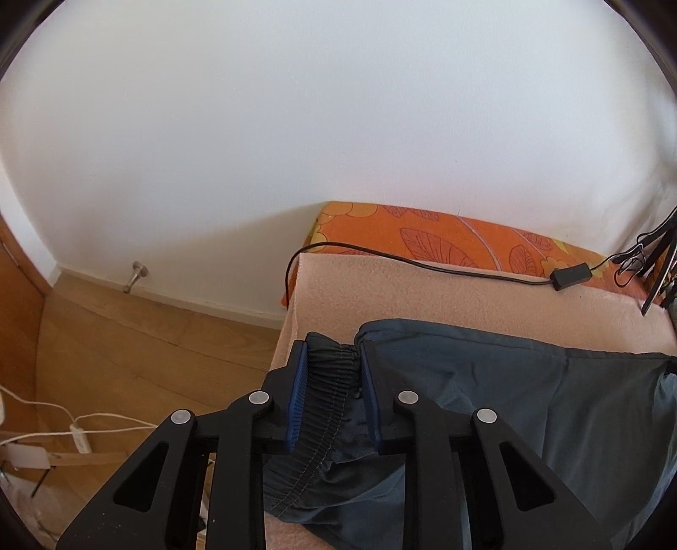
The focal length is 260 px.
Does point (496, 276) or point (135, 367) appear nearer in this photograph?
point (496, 276)

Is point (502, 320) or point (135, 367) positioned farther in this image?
point (135, 367)

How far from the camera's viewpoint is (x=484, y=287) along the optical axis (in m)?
0.21

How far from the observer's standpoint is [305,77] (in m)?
0.18

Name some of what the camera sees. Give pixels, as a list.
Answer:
- gathered cuff [328, 377]
- pants [529, 406]

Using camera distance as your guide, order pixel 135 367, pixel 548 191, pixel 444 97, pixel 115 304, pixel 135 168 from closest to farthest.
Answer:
pixel 444 97 → pixel 548 191 → pixel 135 168 → pixel 135 367 → pixel 115 304

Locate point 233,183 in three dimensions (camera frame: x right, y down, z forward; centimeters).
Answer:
(-12.5, -12.1, 29.0)

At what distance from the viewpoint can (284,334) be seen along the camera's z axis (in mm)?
183

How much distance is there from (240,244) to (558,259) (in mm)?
444

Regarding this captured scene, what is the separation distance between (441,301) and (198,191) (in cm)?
32.1

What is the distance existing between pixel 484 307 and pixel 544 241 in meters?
0.17

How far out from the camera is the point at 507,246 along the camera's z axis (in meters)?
0.24

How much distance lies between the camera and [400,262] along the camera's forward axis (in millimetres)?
224

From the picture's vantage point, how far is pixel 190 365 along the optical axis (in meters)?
0.49

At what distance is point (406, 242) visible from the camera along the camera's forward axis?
0.24m

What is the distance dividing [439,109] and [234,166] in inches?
9.03

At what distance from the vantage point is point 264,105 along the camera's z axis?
21.0 centimetres

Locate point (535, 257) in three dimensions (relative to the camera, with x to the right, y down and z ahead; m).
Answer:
(0.229, -0.028, 0.235)
